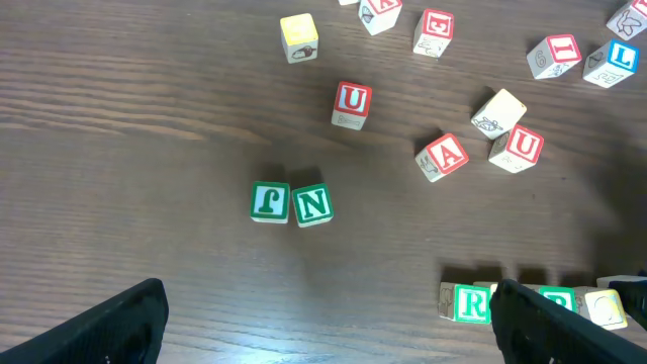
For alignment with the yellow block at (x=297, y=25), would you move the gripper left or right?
left
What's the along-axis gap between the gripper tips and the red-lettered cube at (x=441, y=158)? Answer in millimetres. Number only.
195
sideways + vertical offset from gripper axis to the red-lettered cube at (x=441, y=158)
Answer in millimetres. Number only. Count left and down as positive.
-101, 34
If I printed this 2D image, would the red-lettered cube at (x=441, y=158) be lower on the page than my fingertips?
no
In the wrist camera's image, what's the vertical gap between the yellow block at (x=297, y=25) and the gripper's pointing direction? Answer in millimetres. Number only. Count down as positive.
-69
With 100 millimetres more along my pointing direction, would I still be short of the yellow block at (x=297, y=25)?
yes
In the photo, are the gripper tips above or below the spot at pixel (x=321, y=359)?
above
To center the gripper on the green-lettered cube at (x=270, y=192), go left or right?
left
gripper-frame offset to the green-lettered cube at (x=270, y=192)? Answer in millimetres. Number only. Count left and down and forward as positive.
44, 53, 166
